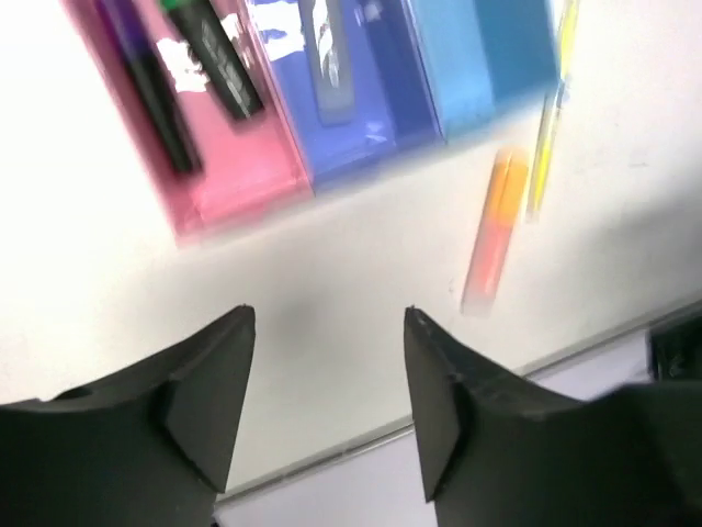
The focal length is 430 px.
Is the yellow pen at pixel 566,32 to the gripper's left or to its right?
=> right
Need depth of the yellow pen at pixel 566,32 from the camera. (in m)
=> 0.294
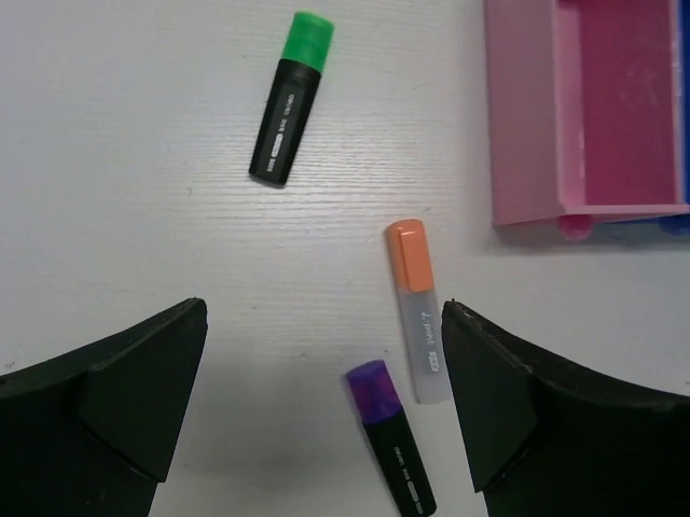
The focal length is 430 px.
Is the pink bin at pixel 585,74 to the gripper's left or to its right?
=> right
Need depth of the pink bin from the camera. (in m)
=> 0.289
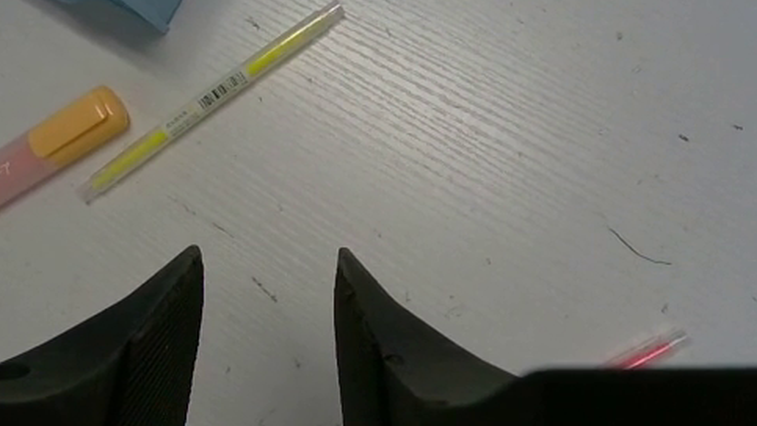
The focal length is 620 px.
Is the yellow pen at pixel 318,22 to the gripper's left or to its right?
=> right
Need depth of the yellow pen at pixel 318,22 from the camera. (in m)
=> 0.286
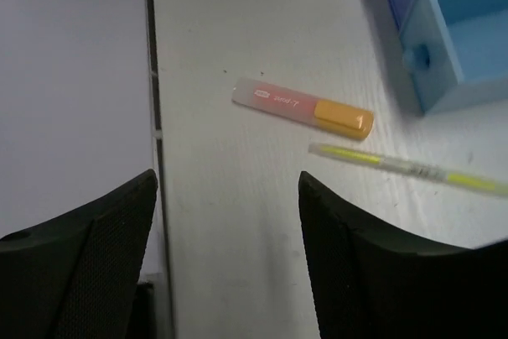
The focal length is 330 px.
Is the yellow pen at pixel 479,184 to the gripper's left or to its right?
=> right
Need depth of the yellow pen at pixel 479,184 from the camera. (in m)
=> 0.237
